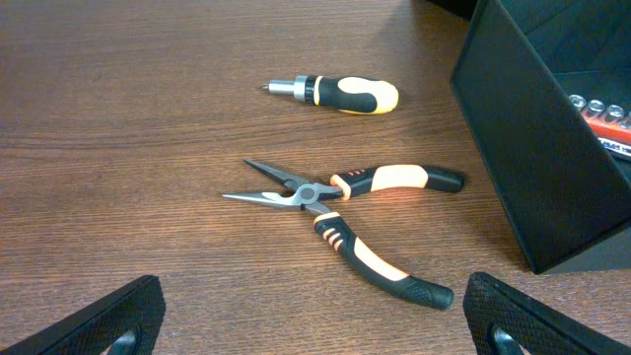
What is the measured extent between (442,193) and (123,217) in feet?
0.751

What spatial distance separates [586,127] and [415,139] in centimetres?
11.5

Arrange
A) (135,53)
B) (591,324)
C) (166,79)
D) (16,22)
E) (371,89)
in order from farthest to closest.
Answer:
1. (16,22)
2. (135,53)
3. (166,79)
4. (371,89)
5. (591,324)

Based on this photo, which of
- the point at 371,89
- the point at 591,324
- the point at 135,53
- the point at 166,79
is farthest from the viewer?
the point at 135,53

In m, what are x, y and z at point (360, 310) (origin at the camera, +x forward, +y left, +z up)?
(0.189, -0.026, -0.078)

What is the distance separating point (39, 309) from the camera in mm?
194

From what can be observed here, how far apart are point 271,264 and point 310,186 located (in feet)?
0.187

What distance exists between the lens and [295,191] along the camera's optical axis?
0.736 ft

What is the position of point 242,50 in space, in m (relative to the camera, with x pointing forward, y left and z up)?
(0.331, 0.077, 0.132)

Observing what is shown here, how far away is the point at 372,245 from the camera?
0.691ft

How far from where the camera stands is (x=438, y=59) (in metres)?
0.313

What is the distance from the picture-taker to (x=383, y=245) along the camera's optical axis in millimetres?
210

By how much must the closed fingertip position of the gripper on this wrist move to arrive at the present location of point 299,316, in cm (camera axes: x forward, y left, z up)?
(9.3, 0.9, -4.7)

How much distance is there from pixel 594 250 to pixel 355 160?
0.151 metres

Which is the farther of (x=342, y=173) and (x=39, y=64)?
(x=39, y=64)

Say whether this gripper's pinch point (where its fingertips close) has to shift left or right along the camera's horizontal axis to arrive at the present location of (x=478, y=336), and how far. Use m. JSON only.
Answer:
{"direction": "right", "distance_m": 0.046}

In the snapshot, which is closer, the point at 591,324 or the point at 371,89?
the point at 591,324

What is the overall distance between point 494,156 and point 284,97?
0.587 feet

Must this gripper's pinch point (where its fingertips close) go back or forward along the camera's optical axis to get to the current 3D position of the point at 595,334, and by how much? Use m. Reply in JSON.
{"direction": "back", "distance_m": 0.036}

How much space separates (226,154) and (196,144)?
2.8 cm

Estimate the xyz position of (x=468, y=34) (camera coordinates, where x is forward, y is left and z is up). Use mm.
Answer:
(253, -121, 115)

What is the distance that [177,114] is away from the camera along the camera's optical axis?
0.282 m

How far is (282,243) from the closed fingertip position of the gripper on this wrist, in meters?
0.121

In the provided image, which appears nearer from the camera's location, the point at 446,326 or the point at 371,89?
the point at 446,326

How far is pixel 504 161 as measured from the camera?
0.222 m

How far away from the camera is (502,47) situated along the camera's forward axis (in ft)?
0.708

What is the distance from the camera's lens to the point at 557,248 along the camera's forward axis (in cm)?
17.7
